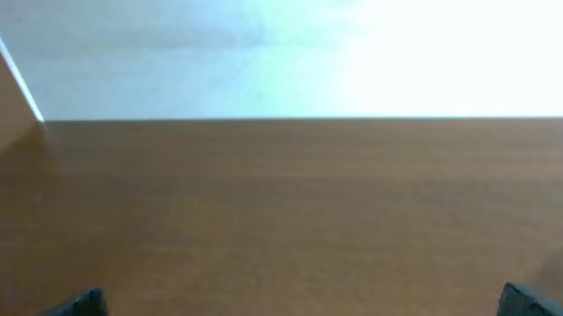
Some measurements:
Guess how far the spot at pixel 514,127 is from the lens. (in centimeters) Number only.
52.9
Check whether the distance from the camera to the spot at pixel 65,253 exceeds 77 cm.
No.
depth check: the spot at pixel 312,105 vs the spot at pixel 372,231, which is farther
spot at pixel 312,105
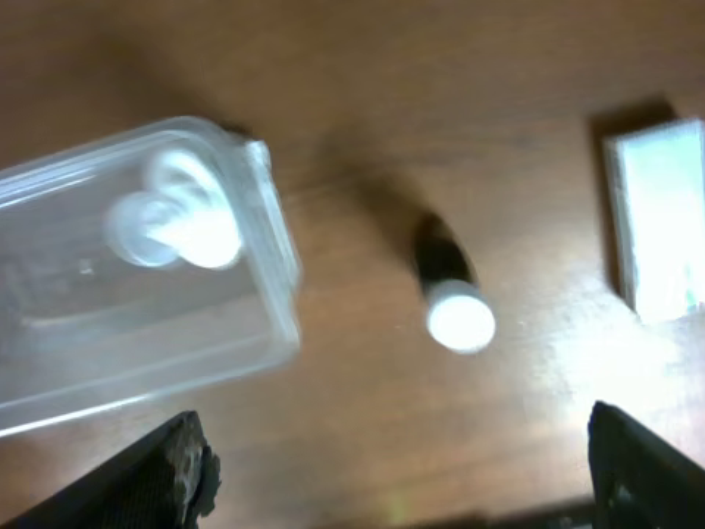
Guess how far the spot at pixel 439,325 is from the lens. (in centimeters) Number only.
23.2
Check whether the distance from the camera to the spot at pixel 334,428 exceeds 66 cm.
No.
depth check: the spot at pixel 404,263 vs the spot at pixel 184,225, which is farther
spot at pixel 404,263
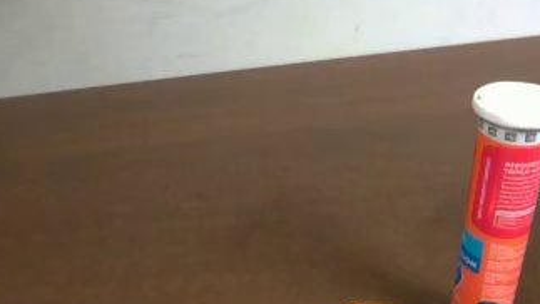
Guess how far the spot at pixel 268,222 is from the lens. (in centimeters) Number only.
38.9
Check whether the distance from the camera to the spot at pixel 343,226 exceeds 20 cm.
Yes.
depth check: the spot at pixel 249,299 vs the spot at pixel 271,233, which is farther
spot at pixel 271,233
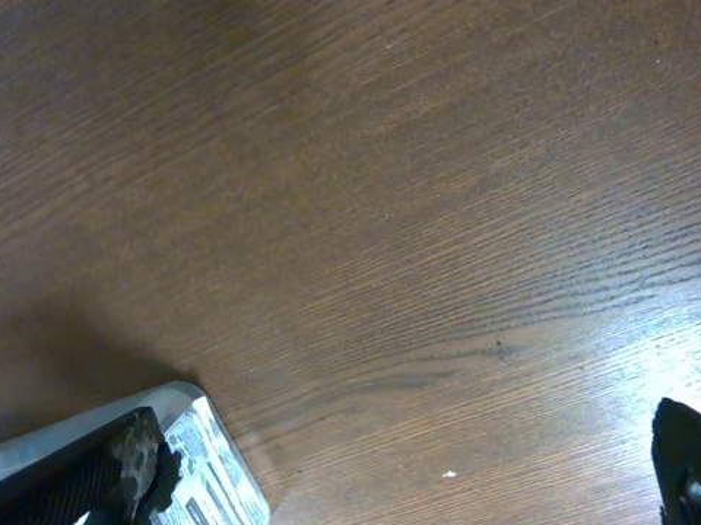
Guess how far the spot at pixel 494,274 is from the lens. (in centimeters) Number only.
24.3
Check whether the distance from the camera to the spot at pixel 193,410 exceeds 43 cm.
No.
